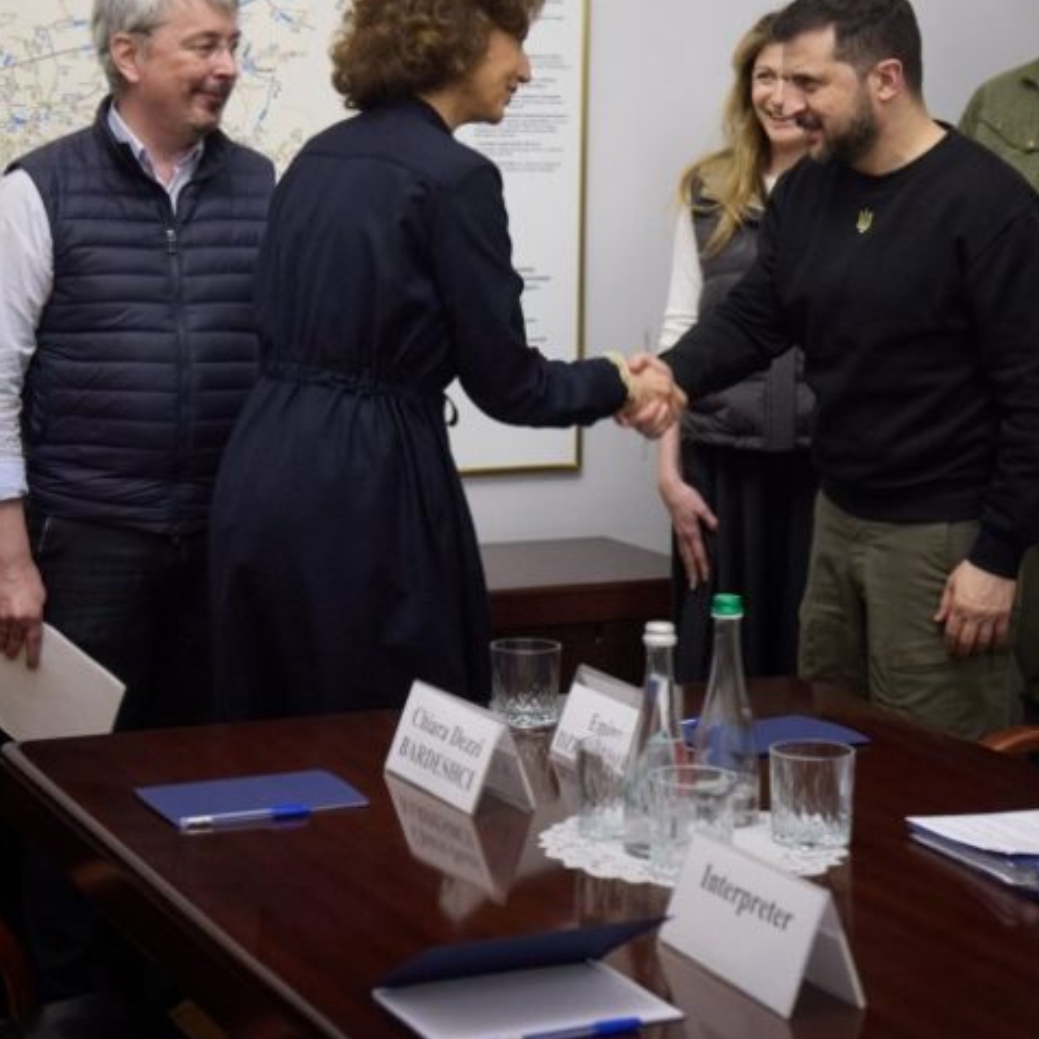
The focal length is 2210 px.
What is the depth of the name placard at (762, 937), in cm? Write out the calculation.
Edges: (669, 897), (865, 1000)
Actual size ≈ 17.3 cm
Apparent size = √((865 - 669)² + (1000 - 897)²) = 221 px
Distance = focal length × actual size / apparent size = 2210 × 17.3 / 221 = 173.0 cm
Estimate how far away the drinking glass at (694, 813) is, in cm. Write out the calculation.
Edges: (677, 764), (677, 878)
Actual size ≈ 10.7 cm
Apparent size = 878 - 764 = 114 px
Distance = focal length × actual size / apparent size = 2210 × 10.7 / 114 = 207.4 cm
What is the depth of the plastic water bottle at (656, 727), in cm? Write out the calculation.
Edges: (671, 623), (644, 858)
Actual size ≈ 22.3 cm
Apparent size = √((671 - 644)² + (858 - 623)²) = 237 px
Distance = focal length × actual size / apparent size = 2210 × 22.3 / 237 = 207.9 cm
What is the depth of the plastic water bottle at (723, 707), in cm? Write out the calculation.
Edges: (717, 594), (739, 823)
Actual size ≈ 22.5 cm
Apparent size = √((739 - 717)² + (823 - 594)²) = 230 px
Distance = focal length × actual size / apparent size = 2210 × 22.5 / 230 = 216.2 cm
